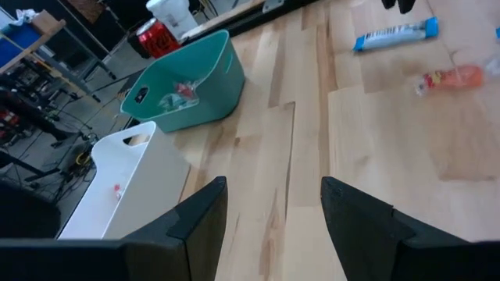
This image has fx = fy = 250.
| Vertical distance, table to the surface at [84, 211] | 46 mm |
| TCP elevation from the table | 133 mm |
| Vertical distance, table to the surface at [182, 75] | 33 mm |
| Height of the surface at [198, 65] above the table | 39 mm |
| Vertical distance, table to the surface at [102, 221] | 19 mm |
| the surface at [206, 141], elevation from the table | 0 mm |
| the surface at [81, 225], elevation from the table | 42 mm |
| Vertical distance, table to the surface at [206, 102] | 45 mm |
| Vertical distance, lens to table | 222 mm |
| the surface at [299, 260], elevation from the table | 0 mm |
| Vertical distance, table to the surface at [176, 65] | 54 mm |
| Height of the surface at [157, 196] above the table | 39 mm |
